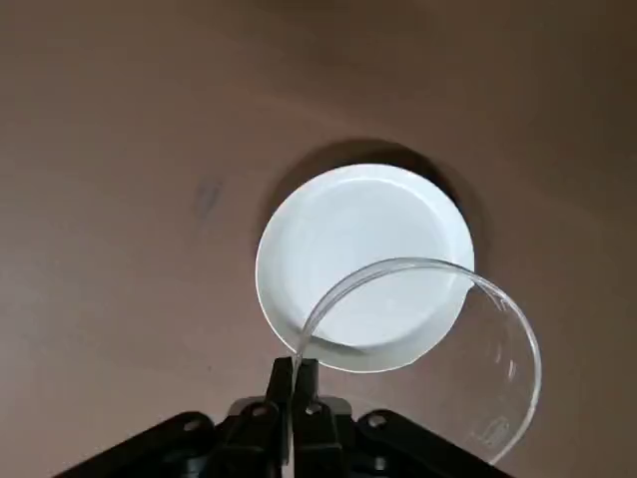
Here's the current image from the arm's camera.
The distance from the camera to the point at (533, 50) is 30.8 cm.
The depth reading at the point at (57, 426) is 36.6 cm.
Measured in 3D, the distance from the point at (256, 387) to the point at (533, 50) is 37.9 cm.
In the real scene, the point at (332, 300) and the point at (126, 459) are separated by 23.2 cm, point to point.
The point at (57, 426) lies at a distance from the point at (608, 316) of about 53.7 cm.
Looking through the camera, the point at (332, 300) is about 31.4 cm away.
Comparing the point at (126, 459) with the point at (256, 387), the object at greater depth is the point at (256, 387).
